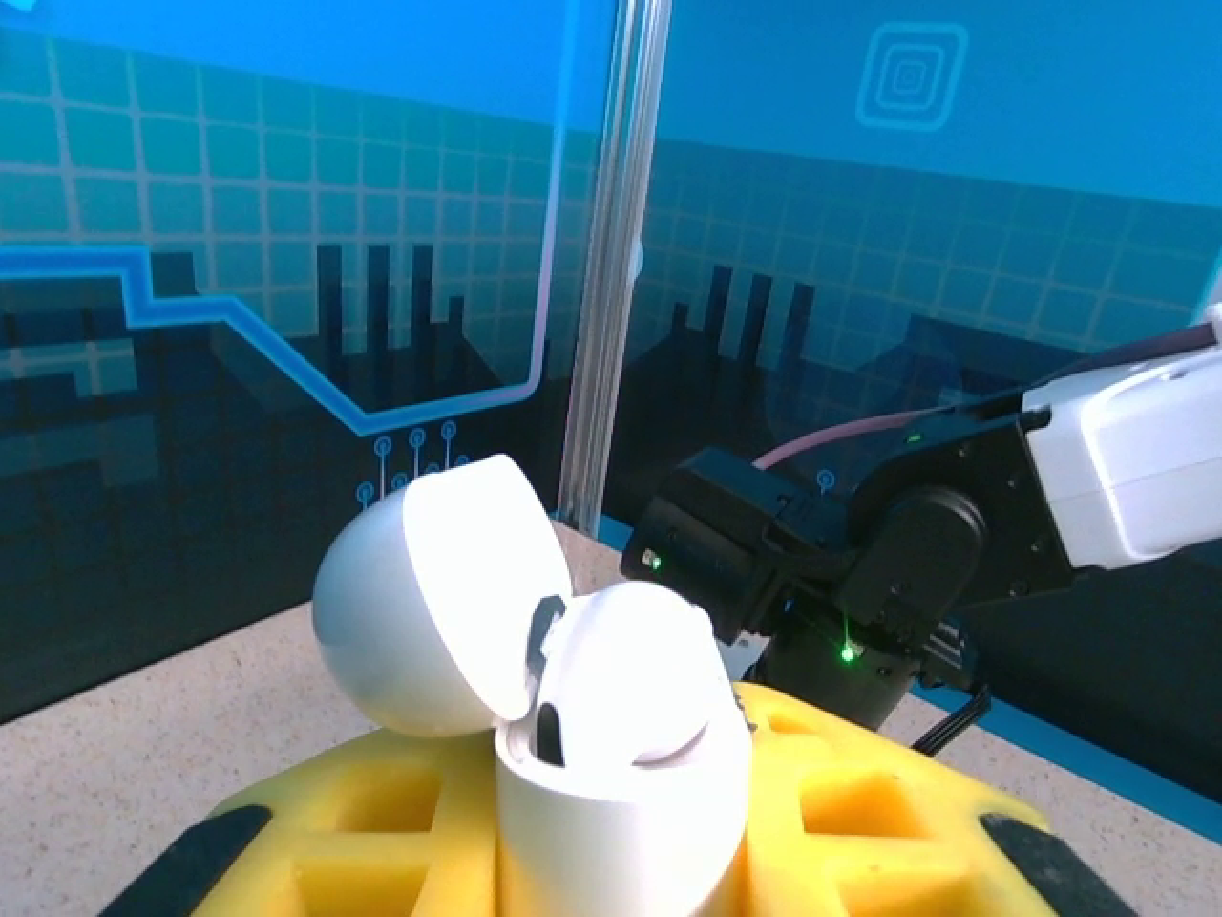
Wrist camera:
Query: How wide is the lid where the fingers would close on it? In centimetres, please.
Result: Approximately 2.0 cm
